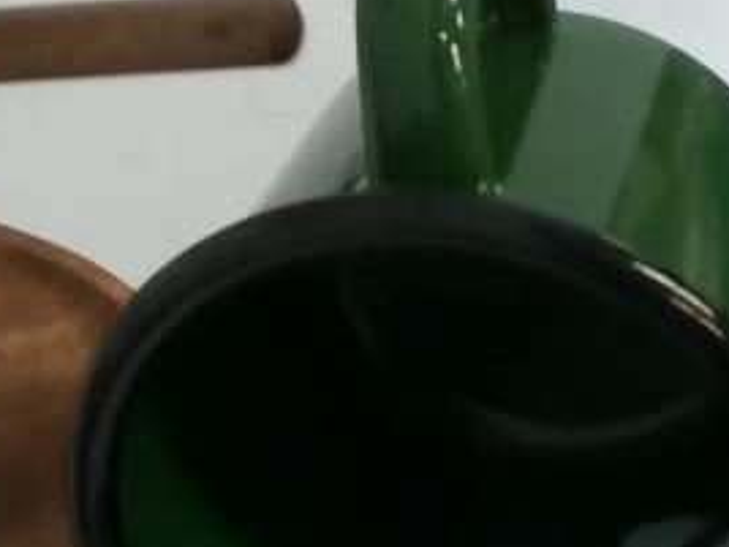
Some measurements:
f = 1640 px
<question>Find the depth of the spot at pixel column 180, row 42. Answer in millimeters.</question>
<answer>204 millimeters</answer>
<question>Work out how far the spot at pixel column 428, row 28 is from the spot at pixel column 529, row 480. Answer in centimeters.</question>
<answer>8.7 centimeters</answer>
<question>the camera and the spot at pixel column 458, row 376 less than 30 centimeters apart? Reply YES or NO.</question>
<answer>YES</answer>
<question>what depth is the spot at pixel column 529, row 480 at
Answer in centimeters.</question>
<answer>23.2 centimeters</answer>
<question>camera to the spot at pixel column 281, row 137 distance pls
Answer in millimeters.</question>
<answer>427 millimeters</answer>
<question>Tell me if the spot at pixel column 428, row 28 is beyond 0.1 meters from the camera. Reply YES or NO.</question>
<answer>YES</answer>
